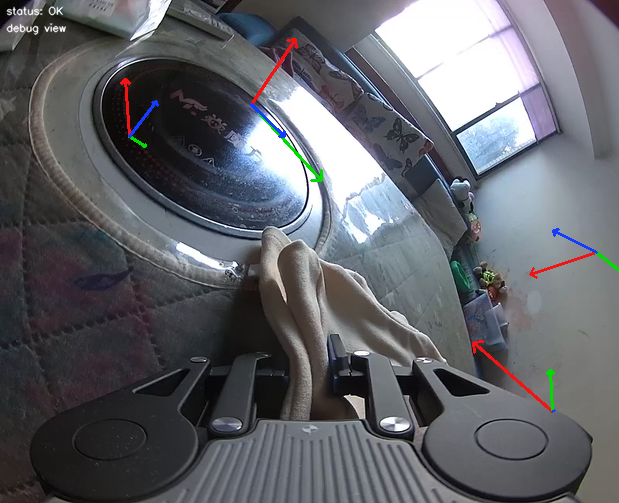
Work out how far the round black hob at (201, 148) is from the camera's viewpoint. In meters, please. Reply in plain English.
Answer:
Somewhere near 0.195m.
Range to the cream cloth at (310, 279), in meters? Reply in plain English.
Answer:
0.156m or so.
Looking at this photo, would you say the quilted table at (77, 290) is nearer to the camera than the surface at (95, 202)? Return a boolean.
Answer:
True
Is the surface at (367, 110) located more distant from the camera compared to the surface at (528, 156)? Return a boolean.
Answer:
False
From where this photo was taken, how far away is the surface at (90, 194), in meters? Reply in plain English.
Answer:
The camera is 0.112m from the surface at (90, 194).
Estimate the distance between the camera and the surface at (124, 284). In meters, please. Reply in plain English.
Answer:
It's about 0.112m away.
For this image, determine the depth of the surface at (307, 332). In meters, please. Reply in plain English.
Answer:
Somewhere near 0.130m.
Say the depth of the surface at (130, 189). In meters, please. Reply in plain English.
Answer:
Its depth is about 0.134m.
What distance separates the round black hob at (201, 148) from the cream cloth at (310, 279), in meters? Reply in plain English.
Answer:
Roughly 0.137m in a straight line.
